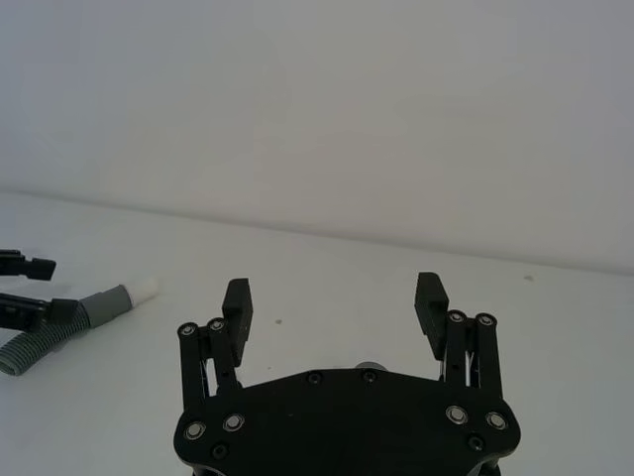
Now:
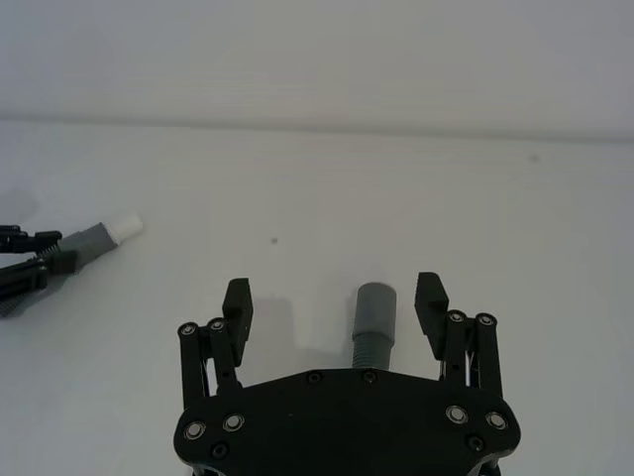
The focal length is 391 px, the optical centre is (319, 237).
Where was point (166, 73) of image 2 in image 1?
[208, 175]
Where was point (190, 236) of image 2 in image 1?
[201, 308]
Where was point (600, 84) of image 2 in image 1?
[580, 219]
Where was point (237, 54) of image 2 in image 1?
[269, 164]
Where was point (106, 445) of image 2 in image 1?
out of view
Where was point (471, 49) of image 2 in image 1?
[465, 178]
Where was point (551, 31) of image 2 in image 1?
[532, 170]
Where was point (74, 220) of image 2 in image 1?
[98, 282]
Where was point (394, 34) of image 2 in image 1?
[402, 161]
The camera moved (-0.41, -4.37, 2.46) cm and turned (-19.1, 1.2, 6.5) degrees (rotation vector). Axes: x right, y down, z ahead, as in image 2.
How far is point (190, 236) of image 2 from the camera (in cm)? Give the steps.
Match in image 1: (201, 308)
Lens distortion: small
Corrected for the turn = (201, 308) rotated by (19.1, -1.2, -6.5) degrees = (195, 190)
Parallax in y = 190 - 236 = -46 px
Pixels from centre = 190 - 237 = -47 px
Depth = (focal length · move down - pixels from centre · move ahead) / parallax = (391 · (-4.37) - (-47) · 2.46) / (-46) = (-1708.67 - (-115.62)) / (-46) = -1593.05 / (-46) = 34.6 cm
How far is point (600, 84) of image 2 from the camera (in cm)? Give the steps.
Match in image 1: (580, 219)
Lens distortion: small
Corrected for the turn = (580, 219) rotated by (19.1, -1.2, -6.5) degrees = (579, 50)
Parallax in y = 50 - 84 = -34 px
Pixels from centre = 50 - 237 = -187 px
Depth = (focal length · move down - pixels from centre · move ahead) / parallax = (391 · (-4.37) - (-187) · 2.46) / (-34) = (-1708.67 - (-460.02)) / (-34) = -1248.65 / (-34) = 36.7 cm
